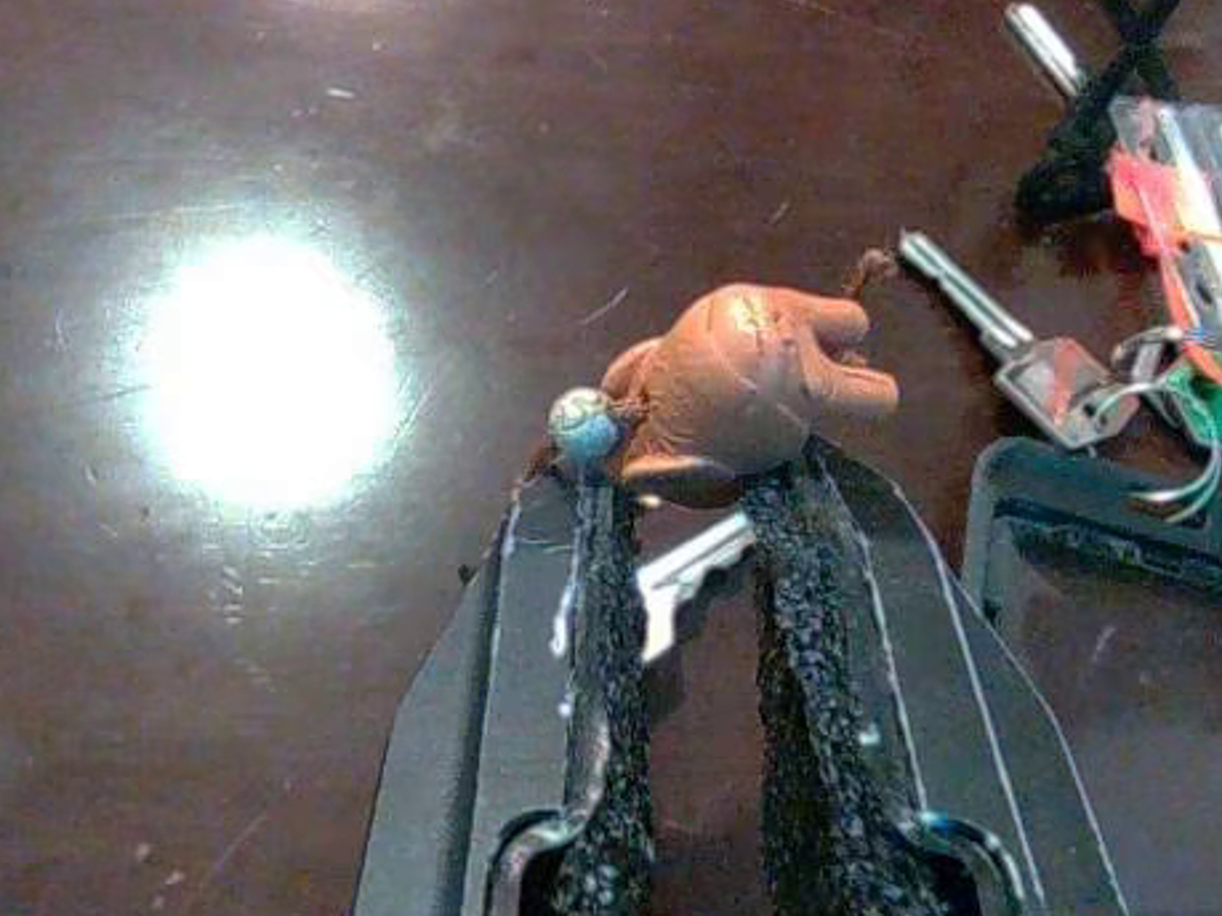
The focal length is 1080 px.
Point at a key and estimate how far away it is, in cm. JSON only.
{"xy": [1052, 379], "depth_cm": 17.6}
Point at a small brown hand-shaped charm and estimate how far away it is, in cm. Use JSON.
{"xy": [728, 392], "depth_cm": 8.9}
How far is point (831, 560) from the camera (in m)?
0.08
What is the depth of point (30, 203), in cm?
17.9
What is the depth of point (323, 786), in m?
0.14
